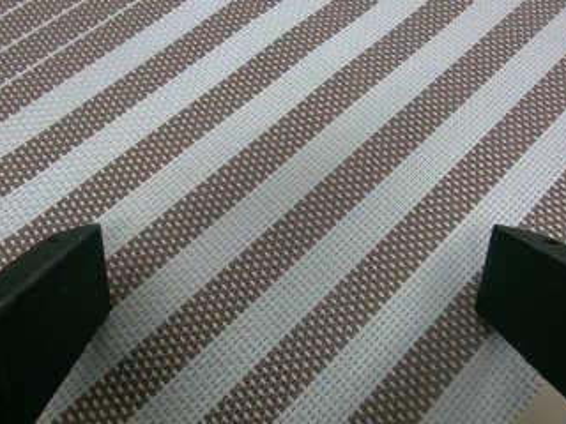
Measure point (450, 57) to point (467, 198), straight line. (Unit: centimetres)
Best guess: 5.5 cm.
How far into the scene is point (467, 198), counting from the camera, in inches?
About 4.2 in from the camera.
